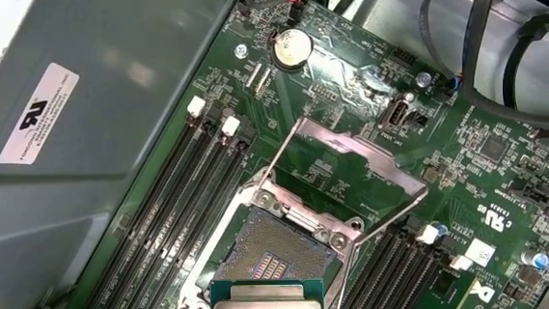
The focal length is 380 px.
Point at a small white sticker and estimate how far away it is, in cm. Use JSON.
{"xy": [26, 140], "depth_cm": 10.4}
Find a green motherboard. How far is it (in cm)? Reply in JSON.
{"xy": [447, 283], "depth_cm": 18.9}
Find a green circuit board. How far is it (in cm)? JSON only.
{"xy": [468, 154], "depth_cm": 20.7}
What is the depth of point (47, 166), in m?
0.123
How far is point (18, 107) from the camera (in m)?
0.094
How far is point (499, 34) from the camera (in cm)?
21.8
